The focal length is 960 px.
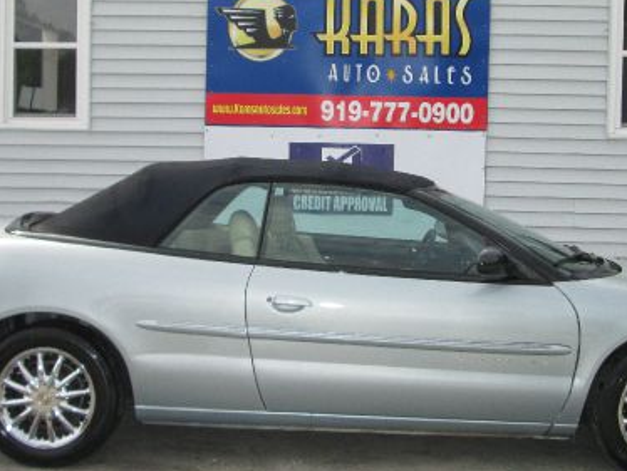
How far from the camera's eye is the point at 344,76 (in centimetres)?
813

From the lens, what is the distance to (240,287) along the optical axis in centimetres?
438

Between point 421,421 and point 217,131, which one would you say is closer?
point 421,421

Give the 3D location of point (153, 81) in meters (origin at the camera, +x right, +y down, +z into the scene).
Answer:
(-1.38, -1.33, 8.24)

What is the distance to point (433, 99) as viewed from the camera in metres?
8.11

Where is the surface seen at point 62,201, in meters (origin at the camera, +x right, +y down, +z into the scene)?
(-2.18, -0.29, 8.34)

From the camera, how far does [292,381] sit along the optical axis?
4.35 m

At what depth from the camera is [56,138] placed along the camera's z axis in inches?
327

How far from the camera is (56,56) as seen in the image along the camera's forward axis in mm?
8351

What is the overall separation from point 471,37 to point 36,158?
153 inches

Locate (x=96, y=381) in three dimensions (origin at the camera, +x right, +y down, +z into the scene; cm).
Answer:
(-99, 66, 442)

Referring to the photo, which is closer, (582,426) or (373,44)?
(582,426)

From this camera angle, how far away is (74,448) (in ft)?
14.7

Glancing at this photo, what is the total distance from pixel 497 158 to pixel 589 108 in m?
0.89

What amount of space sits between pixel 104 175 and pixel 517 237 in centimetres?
463

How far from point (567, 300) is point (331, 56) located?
14.1 ft

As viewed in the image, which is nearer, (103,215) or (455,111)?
(103,215)

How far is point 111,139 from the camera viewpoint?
8280mm

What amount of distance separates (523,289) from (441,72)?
4064mm

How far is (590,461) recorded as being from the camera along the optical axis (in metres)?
4.73

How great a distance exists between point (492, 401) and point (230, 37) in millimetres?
4762
